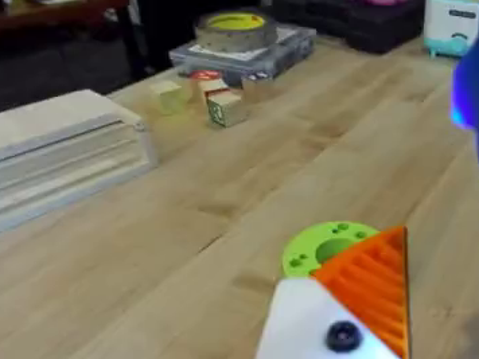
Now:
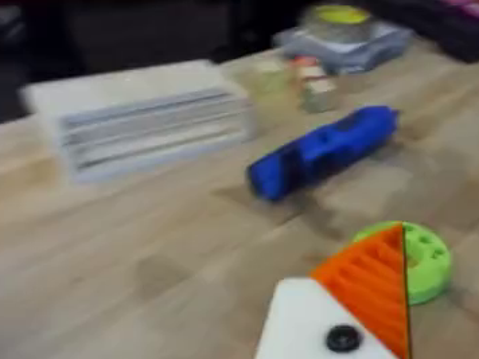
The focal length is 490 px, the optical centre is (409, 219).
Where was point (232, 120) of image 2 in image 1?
[129, 148]
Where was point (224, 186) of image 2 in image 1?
[131, 221]
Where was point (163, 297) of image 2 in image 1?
[73, 357]
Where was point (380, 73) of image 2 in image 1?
[288, 77]
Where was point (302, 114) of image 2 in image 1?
[209, 132]
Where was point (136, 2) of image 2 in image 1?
[20, 50]
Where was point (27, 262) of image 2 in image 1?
out of view
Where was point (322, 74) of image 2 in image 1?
[224, 87]
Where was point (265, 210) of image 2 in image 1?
[181, 239]
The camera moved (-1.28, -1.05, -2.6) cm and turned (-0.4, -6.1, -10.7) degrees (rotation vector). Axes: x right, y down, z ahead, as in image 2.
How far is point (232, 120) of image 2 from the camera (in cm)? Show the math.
In image 1: (129, 148)
Lens distortion: small
Without the rotation = (129, 148) rotated by (0.4, 6.1, 10.7) degrees = (211, 105)
Parallax in x = 211 - 232 = -21 px
Pixels from centre = 211 - 409 = -198 px
Depth = (focal length * move right - pixels from centre * move ahead) / parallax = (490 * (-1.28) - (-198) * (-2.6)) / (-21) = (-627.2 - 514.8) / (-21) = -1142 / (-21) = 54.4 cm
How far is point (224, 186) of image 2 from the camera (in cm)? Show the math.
In image 1: (131, 221)
Lens distortion: small
Without the rotation = (131, 221) rotated by (0.4, 6.1, 10.7) degrees = (200, 173)
Parallax in x = 200 - 224 = -24 px
Pixels from centre = 200 - 409 = -209 px
Depth = (focal length * move right - pixels from centre * move ahead) / parallax = (490 * (-1.28) - (-209) * (-2.6)) / (-24) = (-627.2 - 543.4) / (-24) = -1170.6 / (-24) = 48.8 cm
